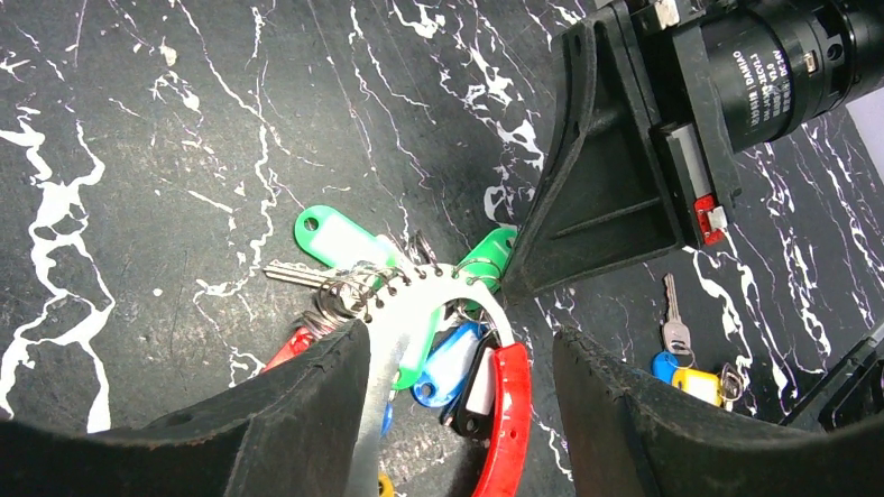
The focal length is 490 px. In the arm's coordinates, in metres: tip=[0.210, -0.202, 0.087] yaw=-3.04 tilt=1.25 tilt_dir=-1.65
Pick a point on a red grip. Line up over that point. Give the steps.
Red grip: at (497, 488)
Spot straight below the gripper: (386, 358)
Gap right in the picture: about 0.053 m
Gap up in the picture: about -0.052 m
Picture right, in the arm's axes = (cos(yaw), sin(yaw)) = (cos(-3.04), sin(-3.04)) = (-0.995, -0.101)
Picture up, in the arm's axes = (-sin(yaw), cos(yaw)) = (0.101, -0.995)
Move = gap right * picture right + gap up * picture up = 0.053 * (-0.995, -0.101) + (-0.052) * (0.101, -0.995) = (-0.058, 0.046) m
Target = tip + move = (0.210, -0.202) + (-0.058, 0.046) = (0.152, -0.156) m
Distance to move = sqrt((-0.058)^2 + 0.046^2) = 0.074 m
Lined up to begin with (within 0.02 m)? 0.074 >= 0.02, so no
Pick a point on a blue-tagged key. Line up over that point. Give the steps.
Blue-tagged key: at (441, 382)
Spot straight below the gripper: (386, 358)
Gap right in the picture: about 0.028 m
Gap up in the picture: about -0.007 m
Picture right, in the arm's axes = (cos(yaw), sin(yaw)) = (cos(-3.04), sin(-3.04)) = (-0.995, -0.101)
Picture up, in the arm's axes = (-sin(yaw), cos(yaw)) = (0.101, -0.995)
Move = gap right * picture right + gap up * picture up = 0.028 * (-0.995, -0.101) + (-0.007) * (0.101, -0.995) = (-0.029, 0.004) m
Target = tip + move = (0.210, -0.202) + (-0.029, 0.004) = (0.181, -0.198) m
Distance to move = sqrt((-0.029)^2 + 0.004^2) = 0.029 m
Lined up to begin with (within 0.02 m)? 0.029 >= 0.02, so no
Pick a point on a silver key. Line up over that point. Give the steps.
Silver key: at (675, 331)
Spot straight below the gripper: (386, 358)
Gap right in the picture: about 0.192 m
Gap up in the picture: about 0.033 m
Picture right, in the arm's axes = (cos(yaw), sin(yaw)) = (cos(-3.04), sin(-3.04)) = (-0.995, -0.101)
Picture up, in the arm's axes = (-sin(yaw), cos(yaw)) = (0.101, -0.995)
Move = gap right * picture right + gap up * picture up = 0.192 * (-0.995, -0.101) + 0.033 * (0.101, -0.995) = (-0.188, -0.052) m
Target = tip + move = (0.210, -0.202) + (-0.188, -0.052) = (0.022, -0.254) m
Distance to move = sqrt((-0.188)^2 + (-0.052)^2) = 0.195 m
Lined up to begin with (within 0.02 m)? 0.195 >= 0.02, so no
